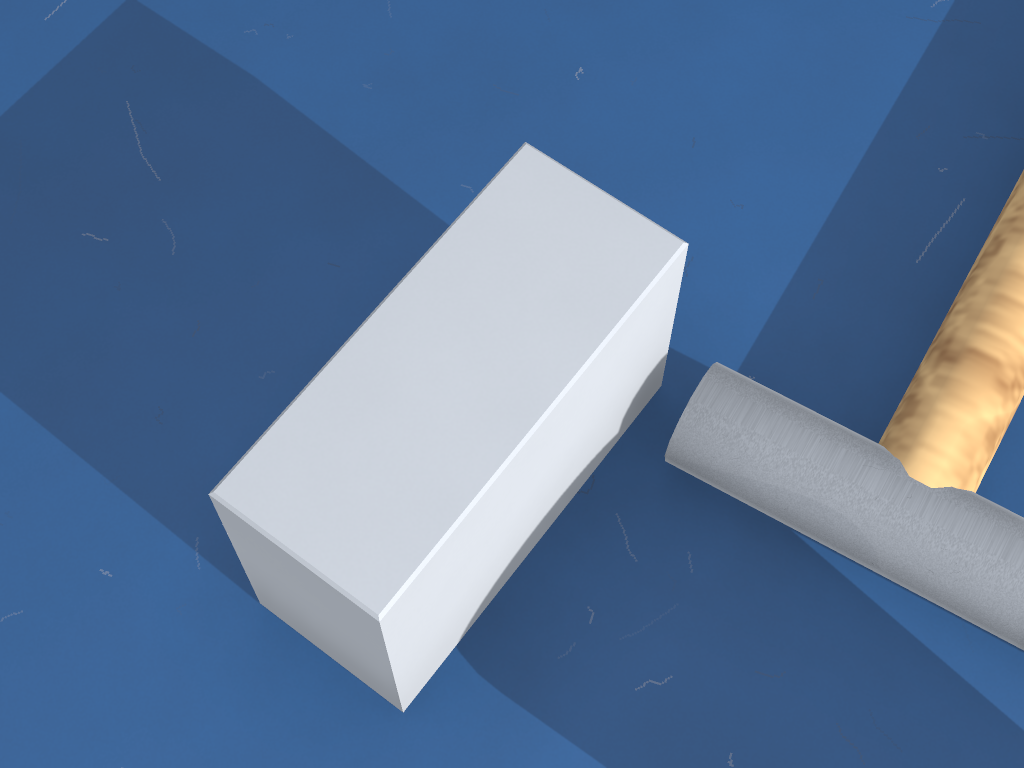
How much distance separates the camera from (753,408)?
36.3 centimetres

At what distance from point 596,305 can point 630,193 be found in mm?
103

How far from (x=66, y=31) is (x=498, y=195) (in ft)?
0.573

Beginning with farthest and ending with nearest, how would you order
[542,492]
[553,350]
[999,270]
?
[999,270]
[542,492]
[553,350]

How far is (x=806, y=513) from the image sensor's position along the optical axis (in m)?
0.360

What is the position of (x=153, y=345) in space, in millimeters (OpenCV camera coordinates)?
(-92, -10, 401)

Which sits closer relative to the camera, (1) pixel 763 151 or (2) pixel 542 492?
(2) pixel 542 492

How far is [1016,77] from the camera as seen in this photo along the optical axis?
1.433 ft

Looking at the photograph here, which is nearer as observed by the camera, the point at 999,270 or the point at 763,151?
the point at 999,270

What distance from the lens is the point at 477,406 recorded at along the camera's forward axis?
315 mm

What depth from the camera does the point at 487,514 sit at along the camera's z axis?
0.319 meters

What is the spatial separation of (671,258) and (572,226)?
2.2cm

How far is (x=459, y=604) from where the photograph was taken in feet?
1.128

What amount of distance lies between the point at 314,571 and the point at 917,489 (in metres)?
0.141

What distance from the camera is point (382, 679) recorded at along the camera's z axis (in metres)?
0.342

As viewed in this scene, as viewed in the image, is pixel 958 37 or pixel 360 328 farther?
pixel 958 37

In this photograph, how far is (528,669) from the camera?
14.31 inches

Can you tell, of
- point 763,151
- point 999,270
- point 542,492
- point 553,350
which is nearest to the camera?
point 553,350

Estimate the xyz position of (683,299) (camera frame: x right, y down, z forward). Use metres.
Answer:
(0.045, -0.022, 0.406)

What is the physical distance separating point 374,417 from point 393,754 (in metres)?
0.088

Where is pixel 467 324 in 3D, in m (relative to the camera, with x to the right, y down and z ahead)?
(-0.009, -0.012, 0.323)

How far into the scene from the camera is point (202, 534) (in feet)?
1.241

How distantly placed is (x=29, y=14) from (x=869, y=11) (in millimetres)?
240
